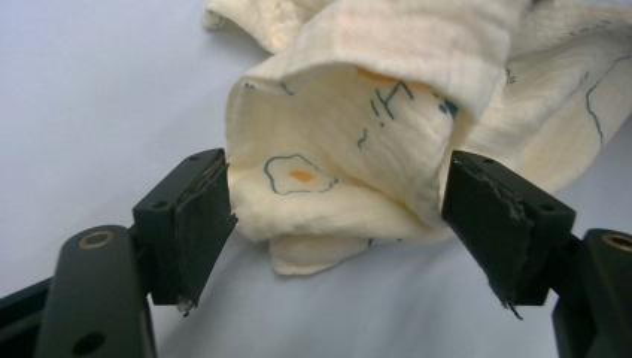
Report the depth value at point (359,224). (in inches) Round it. 4
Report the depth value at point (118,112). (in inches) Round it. 5
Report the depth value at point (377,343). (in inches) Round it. 5
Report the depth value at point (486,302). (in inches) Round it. 5
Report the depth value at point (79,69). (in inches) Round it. 5
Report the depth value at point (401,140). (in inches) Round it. 4
